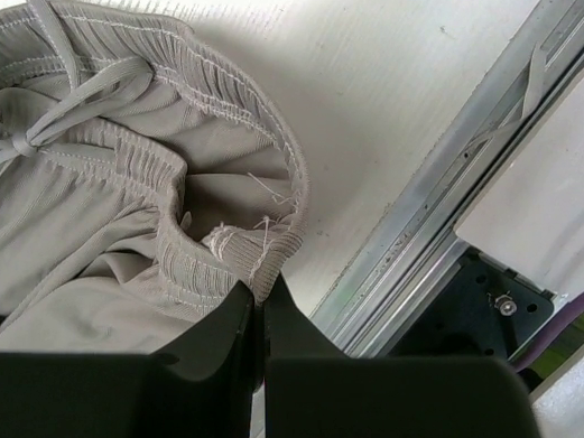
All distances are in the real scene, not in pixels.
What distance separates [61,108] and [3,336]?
0.503ft

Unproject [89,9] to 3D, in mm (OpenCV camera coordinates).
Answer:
(-93, -96, 200)

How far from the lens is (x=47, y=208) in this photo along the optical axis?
0.812 feet

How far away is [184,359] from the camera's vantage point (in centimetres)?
7.5

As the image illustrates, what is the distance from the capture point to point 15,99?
0.223 meters

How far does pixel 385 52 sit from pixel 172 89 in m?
0.110

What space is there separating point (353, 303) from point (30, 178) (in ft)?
0.689

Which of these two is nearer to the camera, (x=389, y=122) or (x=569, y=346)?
(x=389, y=122)

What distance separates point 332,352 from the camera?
0.265 ft

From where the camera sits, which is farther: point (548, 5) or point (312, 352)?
point (548, 5)

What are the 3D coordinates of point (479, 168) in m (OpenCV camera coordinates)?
(0.109, -0.029, 0.259)

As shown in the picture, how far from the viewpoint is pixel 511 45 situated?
0.744 feet

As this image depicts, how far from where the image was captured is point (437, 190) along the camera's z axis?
0.856 ft

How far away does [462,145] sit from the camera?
0.250 meters

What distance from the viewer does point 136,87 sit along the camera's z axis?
8.77 inches

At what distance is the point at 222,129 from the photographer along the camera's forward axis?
0.220 m

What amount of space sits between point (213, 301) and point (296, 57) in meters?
0.131

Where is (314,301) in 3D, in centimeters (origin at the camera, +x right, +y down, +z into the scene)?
(1.5, 5.4, 28.5)

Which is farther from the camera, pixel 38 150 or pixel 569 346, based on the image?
pixel 569 346

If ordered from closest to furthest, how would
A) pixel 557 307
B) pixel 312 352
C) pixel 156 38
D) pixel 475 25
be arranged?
pixel 312 352 → pixel 156 38 → pixel 475 25 → pixel 557 307

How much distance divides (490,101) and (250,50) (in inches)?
5.17

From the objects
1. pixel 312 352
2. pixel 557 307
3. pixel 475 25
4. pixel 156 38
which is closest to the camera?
pixel 312 352

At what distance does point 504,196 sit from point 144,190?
0.660ft
